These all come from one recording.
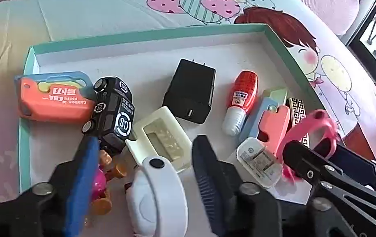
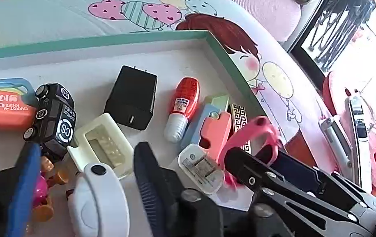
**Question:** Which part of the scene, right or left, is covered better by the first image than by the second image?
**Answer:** Left.

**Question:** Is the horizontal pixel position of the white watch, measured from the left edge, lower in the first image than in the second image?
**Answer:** No.

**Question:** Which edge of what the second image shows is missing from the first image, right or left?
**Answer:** Right.

